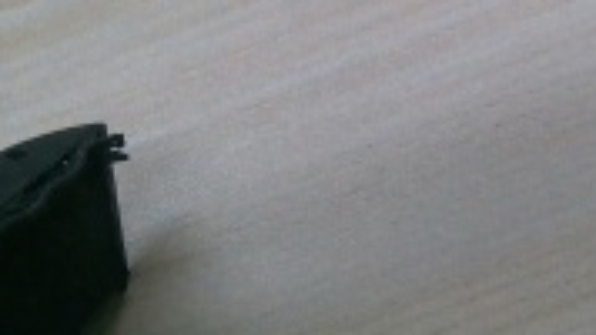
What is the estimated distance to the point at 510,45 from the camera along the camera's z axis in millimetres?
109

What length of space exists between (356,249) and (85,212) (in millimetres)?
37

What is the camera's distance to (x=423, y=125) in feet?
0.349

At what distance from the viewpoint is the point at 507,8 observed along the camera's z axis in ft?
0.367

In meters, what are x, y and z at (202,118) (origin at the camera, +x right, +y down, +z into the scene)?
(-0.014, -0.007, 0.112)

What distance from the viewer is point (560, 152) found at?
0.102m

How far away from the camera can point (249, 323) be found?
0.100 meters

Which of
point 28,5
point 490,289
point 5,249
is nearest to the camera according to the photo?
point 5,249

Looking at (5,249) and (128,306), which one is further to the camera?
(128,306)

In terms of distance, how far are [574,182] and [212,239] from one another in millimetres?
52

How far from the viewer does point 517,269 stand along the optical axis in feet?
0.317

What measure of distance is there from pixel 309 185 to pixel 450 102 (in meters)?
0.024

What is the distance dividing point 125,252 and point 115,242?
0.037 feet

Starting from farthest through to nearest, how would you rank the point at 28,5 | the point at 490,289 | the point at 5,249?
the point at 28,5 → the point at 490,289 → the point at 5,249

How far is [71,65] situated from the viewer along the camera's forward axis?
118 mm

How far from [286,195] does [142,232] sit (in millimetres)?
21

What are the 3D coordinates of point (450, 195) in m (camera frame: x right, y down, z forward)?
(0.022, 0.004, 0.102)

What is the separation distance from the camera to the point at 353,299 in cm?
9.9

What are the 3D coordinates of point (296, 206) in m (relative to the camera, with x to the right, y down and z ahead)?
(0.000, 0.005, 0.105)

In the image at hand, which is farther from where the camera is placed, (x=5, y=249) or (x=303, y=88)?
(x=303, y=88)

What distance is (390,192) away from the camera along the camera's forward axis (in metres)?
0.103

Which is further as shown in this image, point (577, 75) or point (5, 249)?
point (577, 75)
